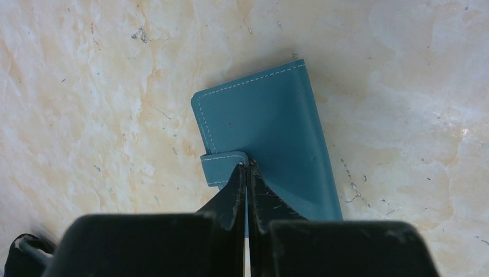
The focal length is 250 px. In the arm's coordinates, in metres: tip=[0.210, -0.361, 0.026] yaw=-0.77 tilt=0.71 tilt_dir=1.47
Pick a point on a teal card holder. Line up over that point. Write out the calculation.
Teal card holder: pixel (266, 127)
Spot straight below the gripper: (261, 159)
Offset right in the picture ≈ 0.008 m
Offset up in the picture ≈ 0.026 m
Picture right, in the arm's axes = (cos(yaw), sin(yaw)) = (cos(-0.77), sin(-0.77)) = (0.718, -0.696)
Picture up, in the arm's axes = (-sin(yaw), cos(yaw)) = (0.696, 0.718)
Move = offset right · picture right + offset up · picture up = 0.008 · (0.718, -0.696) + 0.026 · (0.696, 0.718) = (0.024, 0.013) m
Goal = tip + move = (0.210, -0.361) + (0.024, 0.013) = (0.234, -0.348) m
Length of the move = √(0.024² + 0.013²) = 0.027 m
Lined up to begin with (within 0.02 m)? 0.027 ≥ 0.02, so no
